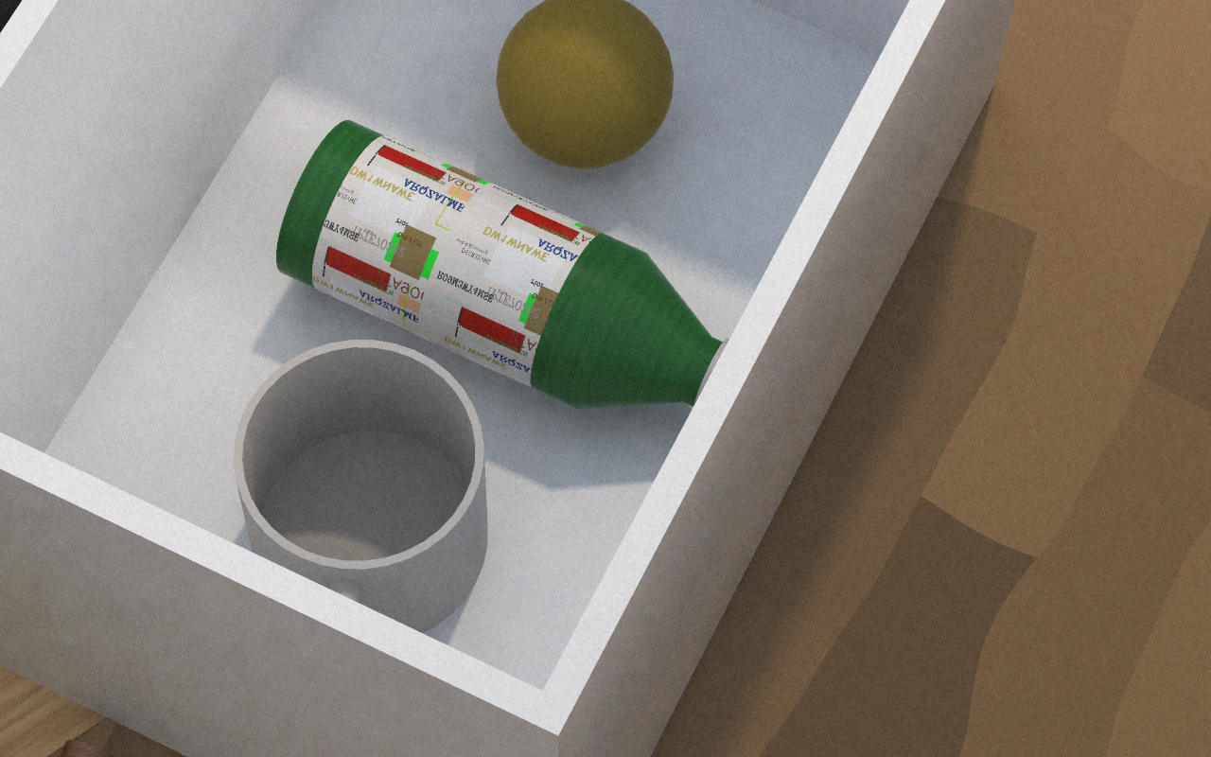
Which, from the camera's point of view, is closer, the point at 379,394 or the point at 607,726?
the point at 607,726

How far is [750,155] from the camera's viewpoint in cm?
125.8

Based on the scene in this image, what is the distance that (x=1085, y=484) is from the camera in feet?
3.959

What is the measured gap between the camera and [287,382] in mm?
1140

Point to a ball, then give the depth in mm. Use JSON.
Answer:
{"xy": [585, 81], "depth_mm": 1199}

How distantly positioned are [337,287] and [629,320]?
11.1 centimetres

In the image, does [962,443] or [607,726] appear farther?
[962,443]

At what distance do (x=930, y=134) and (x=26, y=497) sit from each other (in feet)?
1.172

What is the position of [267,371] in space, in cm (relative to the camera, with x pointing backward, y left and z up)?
(-121.7, 12.6, 0.3)

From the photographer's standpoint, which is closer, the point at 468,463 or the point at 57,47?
the point at 57,47

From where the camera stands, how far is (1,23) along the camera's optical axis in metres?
1.241

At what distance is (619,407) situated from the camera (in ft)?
3.978

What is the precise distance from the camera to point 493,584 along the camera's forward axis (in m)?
1.183

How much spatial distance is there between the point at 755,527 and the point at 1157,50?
27.4cm

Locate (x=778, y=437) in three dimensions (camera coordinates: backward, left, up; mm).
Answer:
(-1112, -59, -20)

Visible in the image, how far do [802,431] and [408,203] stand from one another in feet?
0.537

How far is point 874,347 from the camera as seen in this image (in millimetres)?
1229

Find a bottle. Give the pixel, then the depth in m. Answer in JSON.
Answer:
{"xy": [491, 275], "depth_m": 1.168}

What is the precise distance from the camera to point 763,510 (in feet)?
3.809
